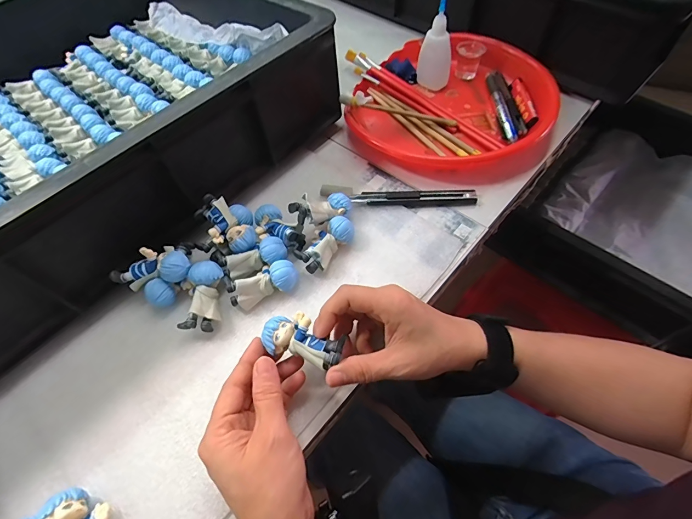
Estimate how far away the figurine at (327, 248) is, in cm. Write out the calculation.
Edges: (305, 268), (352, 222)
Actual size ~ 6.4 cm
Size in the image = sqrt((352 - 305)**2 + (268 - 222)**2) = 66 px
Focal length ~ 360 px
Depth = focal length * actual size / size in the image = 360 * 6.4 / 66 = 34.9 cm
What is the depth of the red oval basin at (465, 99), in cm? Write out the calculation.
Edges: (344, 111), (559, 111)
Actual size ~ 26.8 cm
Size in the image = 559 - 344 = 215 px
Depth = focal length * actual size / size in the image = 360 * 26.8 / 215 = 44.9 cm
